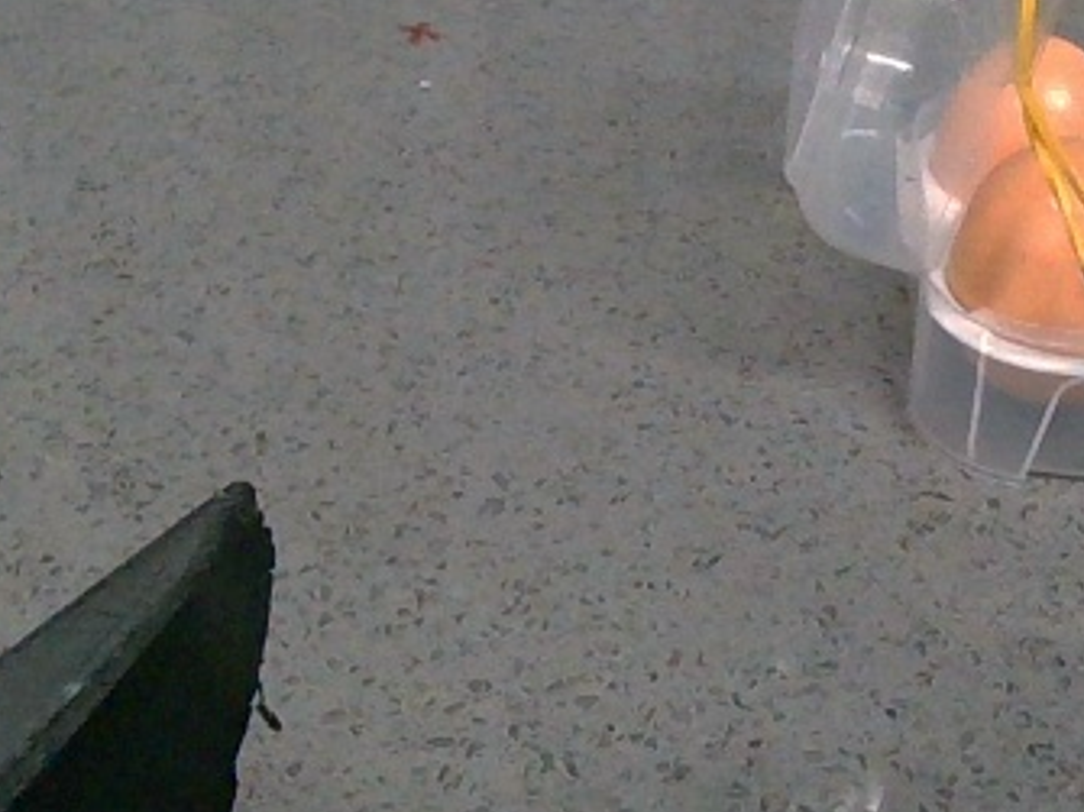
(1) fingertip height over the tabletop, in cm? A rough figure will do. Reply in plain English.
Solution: The tool tip's height over the tabletop is 10 cm.
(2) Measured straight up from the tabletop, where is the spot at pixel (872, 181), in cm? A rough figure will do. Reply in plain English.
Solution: Measured up from the tabletop, the spot at pixel (872, 181) is at 6 cm.
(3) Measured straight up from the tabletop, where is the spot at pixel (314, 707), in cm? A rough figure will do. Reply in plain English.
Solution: Relative to the tabletop, the height of the spot at pixel (314, 707) is 0 cm.
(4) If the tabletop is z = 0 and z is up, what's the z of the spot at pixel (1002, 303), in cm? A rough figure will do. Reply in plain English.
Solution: The spot at pixel (1002, 303) is 4 cm above the tabletop.
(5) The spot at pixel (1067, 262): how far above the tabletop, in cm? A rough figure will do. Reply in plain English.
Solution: Measured up from the tabletop, the spot at pixel (1067, 262) is at 5 cm.
